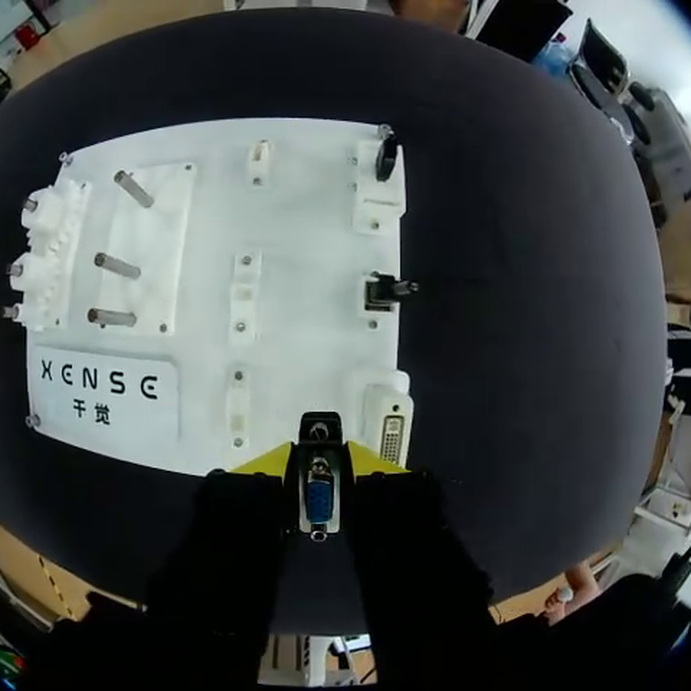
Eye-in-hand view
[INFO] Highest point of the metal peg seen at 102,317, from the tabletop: 6 cm
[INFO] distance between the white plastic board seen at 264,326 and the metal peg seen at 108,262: 10 cm
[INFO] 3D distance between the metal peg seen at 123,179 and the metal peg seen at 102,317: 8 cm
